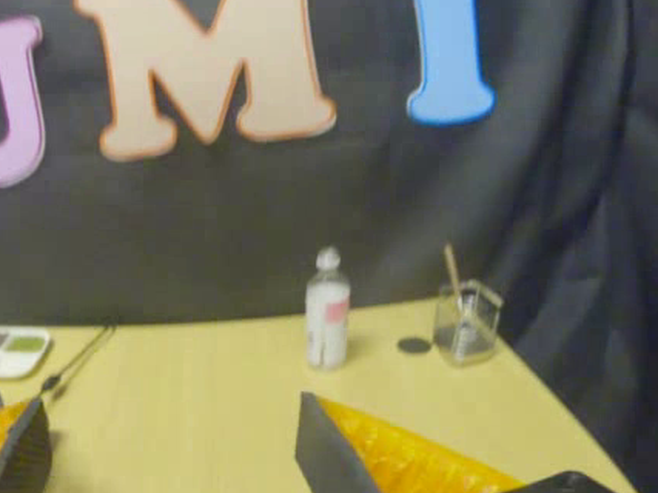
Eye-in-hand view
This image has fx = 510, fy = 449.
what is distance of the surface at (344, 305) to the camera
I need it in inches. 27.8 inches.
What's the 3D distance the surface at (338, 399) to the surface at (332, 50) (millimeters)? 590 millimeters.
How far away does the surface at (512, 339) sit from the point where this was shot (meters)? 1.027 meters.
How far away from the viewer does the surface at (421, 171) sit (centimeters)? 84.3 centimeters.
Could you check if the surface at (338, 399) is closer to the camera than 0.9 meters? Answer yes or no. Yes.
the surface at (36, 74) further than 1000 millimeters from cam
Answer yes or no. No.
